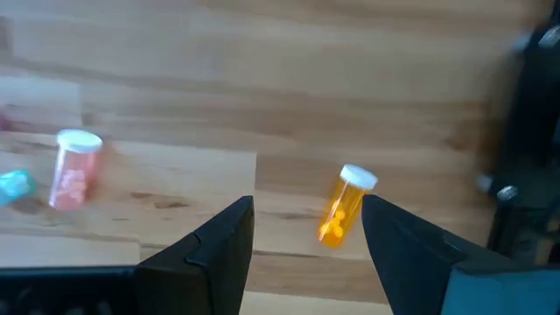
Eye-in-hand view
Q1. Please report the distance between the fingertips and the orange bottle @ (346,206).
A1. 5.3 inches

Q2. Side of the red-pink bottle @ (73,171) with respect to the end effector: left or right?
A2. Left

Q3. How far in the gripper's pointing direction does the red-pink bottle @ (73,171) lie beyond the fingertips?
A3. 4.9 inches

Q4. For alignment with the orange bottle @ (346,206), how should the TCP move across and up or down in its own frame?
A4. 1.5 inches right; 2.6 inches down

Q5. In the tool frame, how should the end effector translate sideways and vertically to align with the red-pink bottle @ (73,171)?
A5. 7.6 inches left; 1.6 inches down

